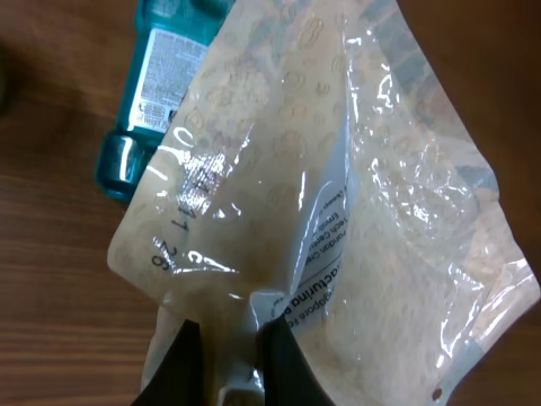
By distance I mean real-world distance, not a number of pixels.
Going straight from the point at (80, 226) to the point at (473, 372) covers 457 mm.
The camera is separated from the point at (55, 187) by 197 mm.
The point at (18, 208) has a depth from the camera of 186 mm.
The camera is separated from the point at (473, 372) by 441 mm.
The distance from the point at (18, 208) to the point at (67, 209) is 24 mm.
